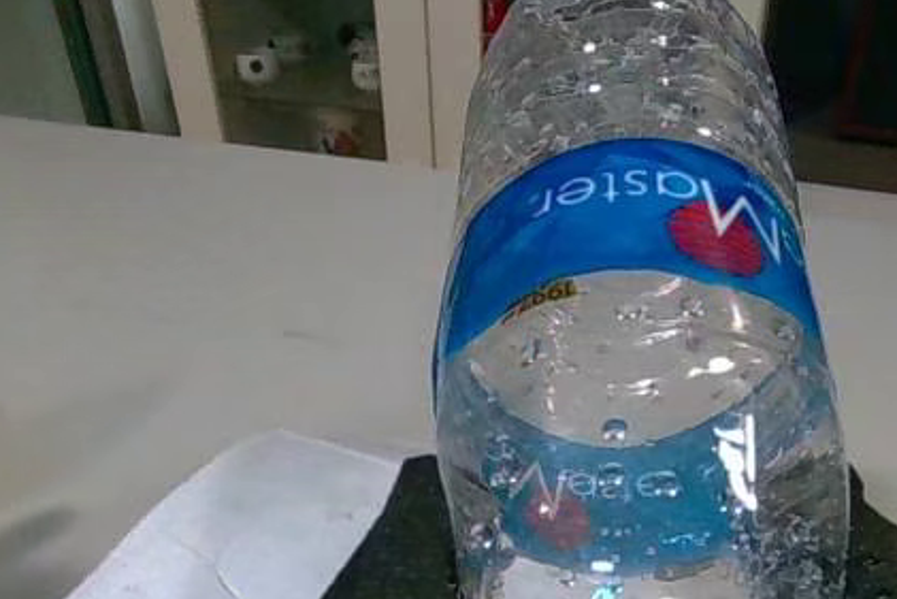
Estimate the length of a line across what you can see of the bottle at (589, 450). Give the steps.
Actual size ≈ 3.7 cm
Opposite edges: (438, 458), (842, 439)
Size in the image = √((842 - 438)² + (458 - 439)²) = 404 px
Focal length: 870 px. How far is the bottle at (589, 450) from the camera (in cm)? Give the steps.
Depth = focal length × actual size / size in the image = 870 × 3.7 / 404 = 8.0 cm
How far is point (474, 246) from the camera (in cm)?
9.4
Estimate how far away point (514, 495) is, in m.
0.073
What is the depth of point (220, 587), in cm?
16.8
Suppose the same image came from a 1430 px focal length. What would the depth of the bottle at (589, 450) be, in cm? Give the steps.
Depth = focal length × actual size / size in the image = 1430 × 3.7 / 404 = 13.1 cm
